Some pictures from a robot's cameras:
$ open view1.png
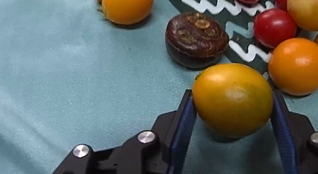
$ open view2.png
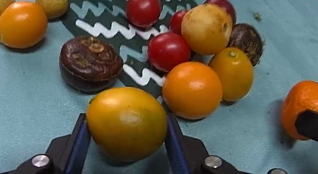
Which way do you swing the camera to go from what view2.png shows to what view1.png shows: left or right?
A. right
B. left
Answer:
B.
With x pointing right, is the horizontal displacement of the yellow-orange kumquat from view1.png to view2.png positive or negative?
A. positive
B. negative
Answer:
B.
